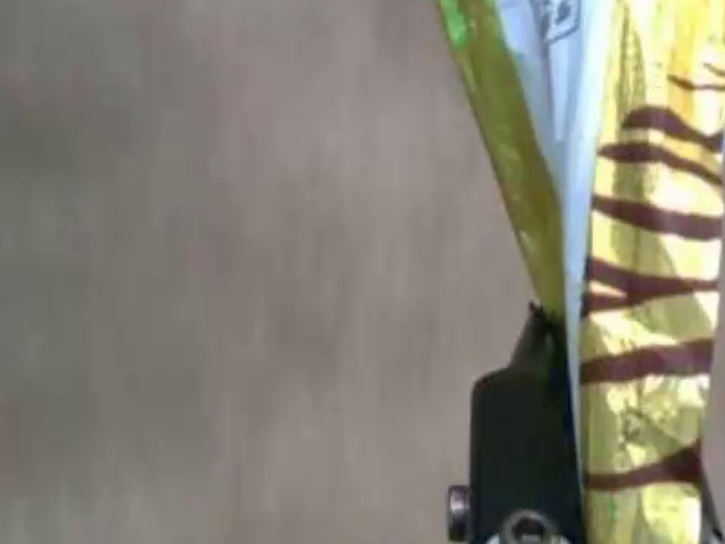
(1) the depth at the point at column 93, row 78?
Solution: approx. 55.0 cm
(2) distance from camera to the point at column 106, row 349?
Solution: approx. 44.7 cm
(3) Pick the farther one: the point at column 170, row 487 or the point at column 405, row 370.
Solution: the point at column 405, row 370
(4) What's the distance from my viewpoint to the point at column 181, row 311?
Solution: approx. 46.9 cm
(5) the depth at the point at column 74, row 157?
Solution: approx. 51.3 cm
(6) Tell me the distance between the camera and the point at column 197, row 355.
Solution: approx. 45.6 cm
